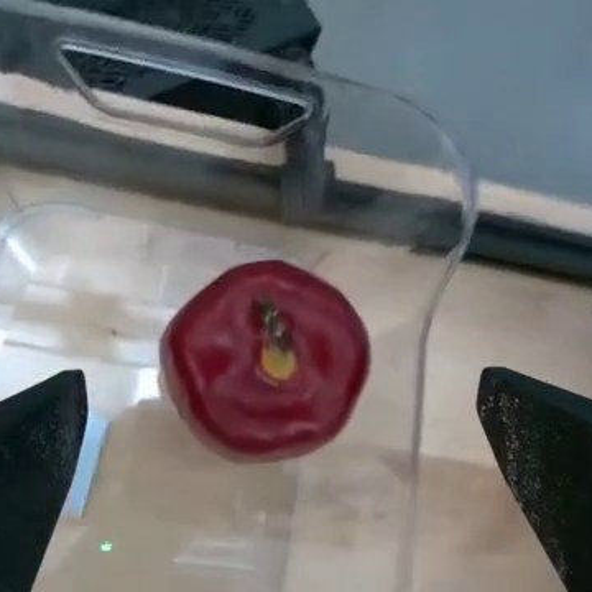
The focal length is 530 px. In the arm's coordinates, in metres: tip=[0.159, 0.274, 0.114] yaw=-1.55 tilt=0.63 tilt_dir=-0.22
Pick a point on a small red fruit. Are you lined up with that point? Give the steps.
Small red fruit: pixel (267, 357)
Going straight down, the gripper lands at: (244, 407)
Offset right in the picture ≈ 0.007 m
Offset up in the picture ≈ 0.014 m
Picture right, in the arm's axes = (cos(yaw), sin(yaw)) = (cos(-1.55), sin(-1.55)) = (0.021, -1.000)
Picture up, in the arm's axes = (-sin(yaw), cos(yaw)) = (1.000, 0.021)
Move = offset right × picture right + offset up × picture up = 0.007 × (0.021, -1.000) + 0.014 × (1.000, 0.021) = (0.014, -0.007) m
Target = tip + move = (0.159, 0.274) + (0.014, -0.007) = (0.173, 0.267) m
Distance to move = √(0.014² + (-0.007)²) = 0.016 m
Lined up (within 0.02 m)? 0.016 < 0.02, so yes
